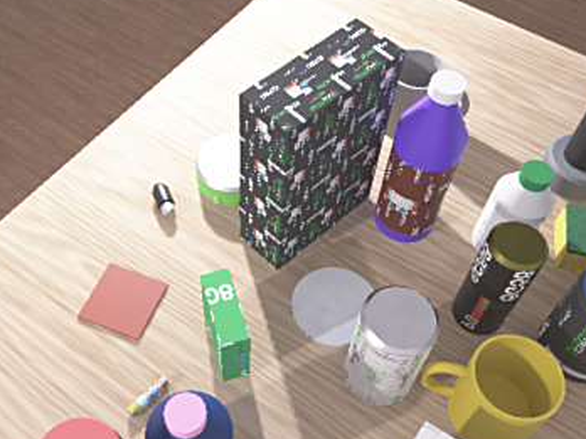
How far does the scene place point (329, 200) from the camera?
2.368 ft

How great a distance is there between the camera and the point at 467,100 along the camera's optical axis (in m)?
0.813

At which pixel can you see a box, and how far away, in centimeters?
(314, 138), 60.4 centimeters

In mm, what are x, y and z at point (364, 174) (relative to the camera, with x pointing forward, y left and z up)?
(747, -75, 49)

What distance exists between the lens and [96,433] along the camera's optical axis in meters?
0.485

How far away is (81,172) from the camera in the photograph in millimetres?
802

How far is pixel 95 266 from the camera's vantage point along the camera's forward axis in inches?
28.77

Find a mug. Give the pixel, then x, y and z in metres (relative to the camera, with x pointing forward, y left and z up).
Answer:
(507,386), at (0.679, -0.205, -0.160)

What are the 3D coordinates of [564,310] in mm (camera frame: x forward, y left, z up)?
(648, -246, -83)

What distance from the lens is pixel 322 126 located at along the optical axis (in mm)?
602

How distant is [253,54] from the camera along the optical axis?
93.2 cm

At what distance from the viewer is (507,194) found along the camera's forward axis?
697 mm
